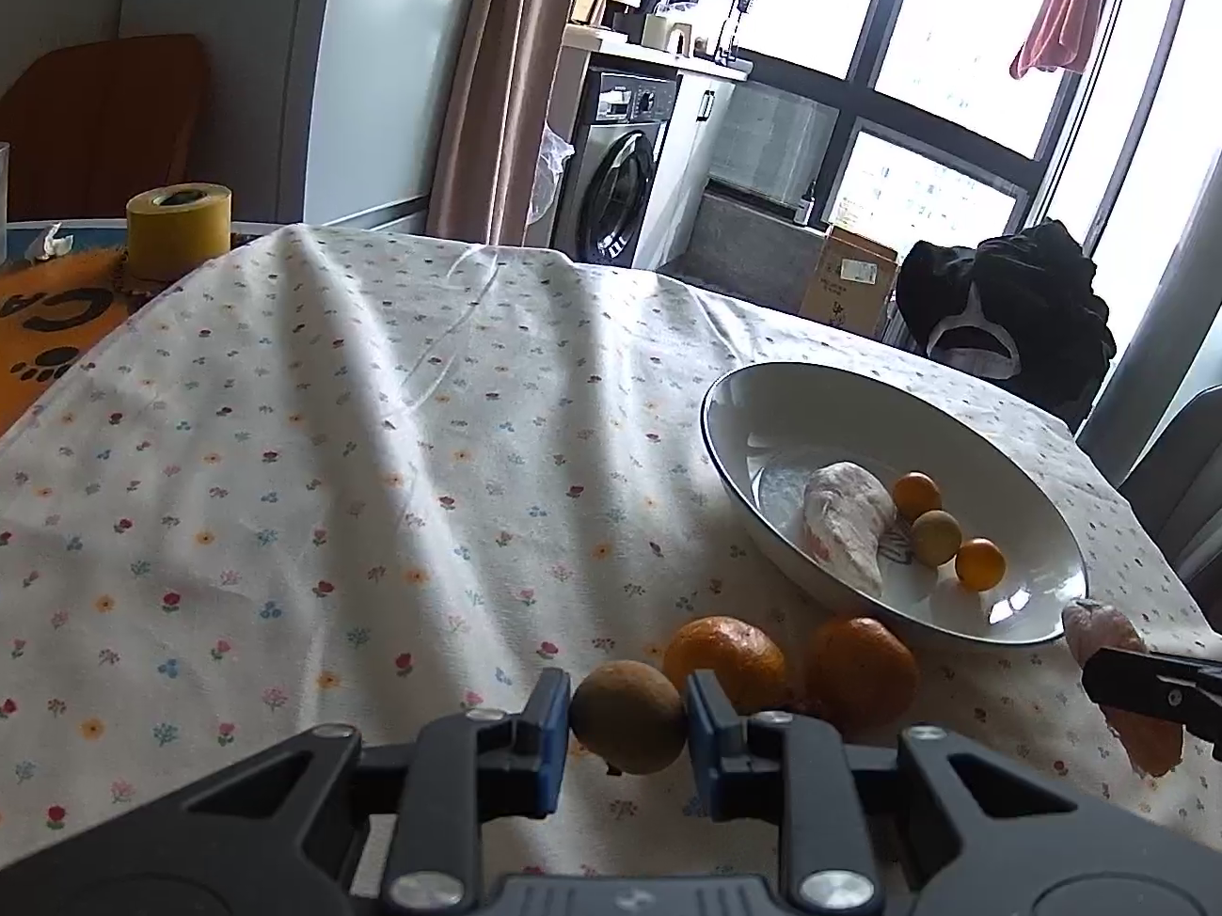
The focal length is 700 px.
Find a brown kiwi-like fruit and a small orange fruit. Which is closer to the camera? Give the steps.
Brown kiwi-like fruit: at (627, 717), depth: about 12.9 cm
Small orange fruit: at (737, 649), depth: about 21.2 cm
Comparison: 12.9 < 21.2
Closer: brown kiwi-like fruit
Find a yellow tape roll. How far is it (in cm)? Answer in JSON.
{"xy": [178, 225], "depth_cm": 36.6}
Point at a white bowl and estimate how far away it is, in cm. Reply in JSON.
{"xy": [773, 419], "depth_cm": 35.8}
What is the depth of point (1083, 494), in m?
0.452
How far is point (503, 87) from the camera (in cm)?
104.4
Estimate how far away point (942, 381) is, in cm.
54.9
